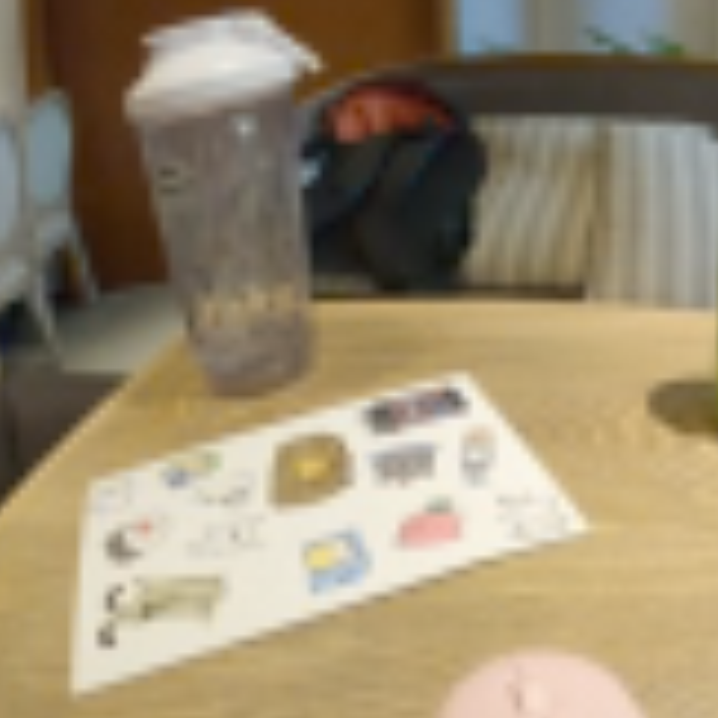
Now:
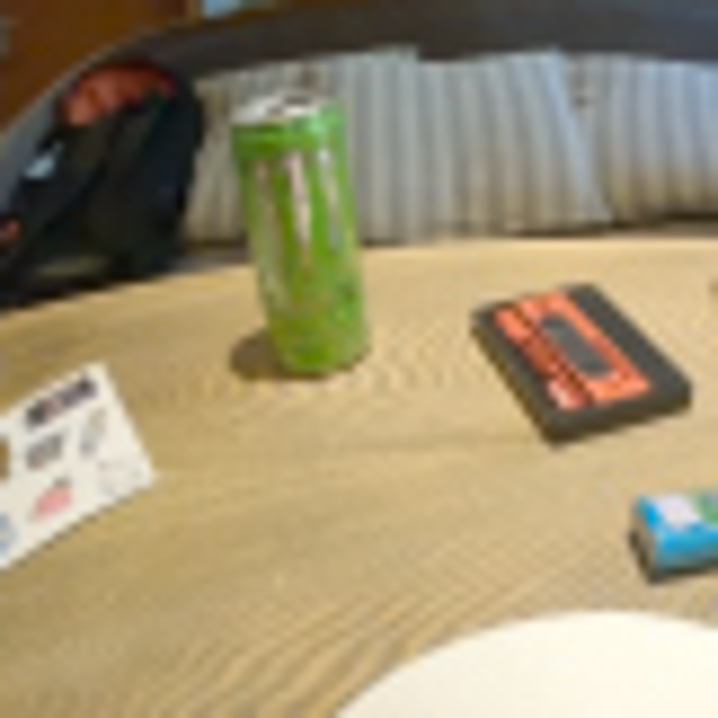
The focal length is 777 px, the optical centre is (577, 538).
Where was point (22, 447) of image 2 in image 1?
[365, 453]
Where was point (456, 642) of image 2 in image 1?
out of view
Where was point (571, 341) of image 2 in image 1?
out of view
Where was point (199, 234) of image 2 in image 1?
[479, 277]
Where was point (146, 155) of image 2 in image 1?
[422, 183]
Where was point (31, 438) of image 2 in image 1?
[378, 445]
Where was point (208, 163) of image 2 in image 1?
[491, 205]
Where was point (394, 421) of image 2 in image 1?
out of view
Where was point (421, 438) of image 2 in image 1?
out of view
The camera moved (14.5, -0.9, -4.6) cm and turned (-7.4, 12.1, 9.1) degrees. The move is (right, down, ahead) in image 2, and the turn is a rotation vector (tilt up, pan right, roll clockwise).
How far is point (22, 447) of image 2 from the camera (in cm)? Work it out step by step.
Same point in image 1: (365, 453)
Lens distortion: too large to triangulate
Depth: about 36.5 cm
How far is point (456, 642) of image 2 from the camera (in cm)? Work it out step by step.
Same point in image 1: out of view, so can't triangulate
Depth: about 28.6 cm
